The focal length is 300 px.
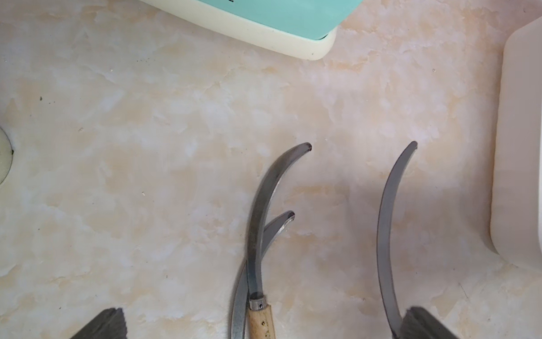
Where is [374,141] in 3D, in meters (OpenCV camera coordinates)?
(0.126, -0.032, 0.373)

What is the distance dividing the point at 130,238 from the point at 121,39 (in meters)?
0.177

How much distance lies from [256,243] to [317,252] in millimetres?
72

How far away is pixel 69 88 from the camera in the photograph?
261 mm

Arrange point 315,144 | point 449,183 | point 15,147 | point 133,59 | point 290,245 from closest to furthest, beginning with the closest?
point 15,147
point 133,59
point 290,245
point 315,144
point 449,183

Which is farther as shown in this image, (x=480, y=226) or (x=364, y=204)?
(x=480, y=226)

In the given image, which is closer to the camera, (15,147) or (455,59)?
(15,147)

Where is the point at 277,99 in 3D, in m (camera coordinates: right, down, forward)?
(0.007, -0.073, 0.333)

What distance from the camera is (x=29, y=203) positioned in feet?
0.805

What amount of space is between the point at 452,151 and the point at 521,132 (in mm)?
83

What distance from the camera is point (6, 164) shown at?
0.774 feet

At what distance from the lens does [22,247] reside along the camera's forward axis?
0.792ft

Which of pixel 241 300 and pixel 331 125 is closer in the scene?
pixel 241 300

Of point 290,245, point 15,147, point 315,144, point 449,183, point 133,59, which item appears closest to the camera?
point 15,147

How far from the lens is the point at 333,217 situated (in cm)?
34.4

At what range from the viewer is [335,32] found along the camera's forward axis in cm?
33.4

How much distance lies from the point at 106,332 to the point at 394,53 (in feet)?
1.362

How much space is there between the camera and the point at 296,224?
1.076 ft

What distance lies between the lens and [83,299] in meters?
0.254

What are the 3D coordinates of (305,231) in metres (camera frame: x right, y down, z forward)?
(0.036, 0.062, 0.331)

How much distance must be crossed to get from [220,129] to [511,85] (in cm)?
41.3

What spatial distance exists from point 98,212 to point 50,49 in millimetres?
144

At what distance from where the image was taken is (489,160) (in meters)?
0.440
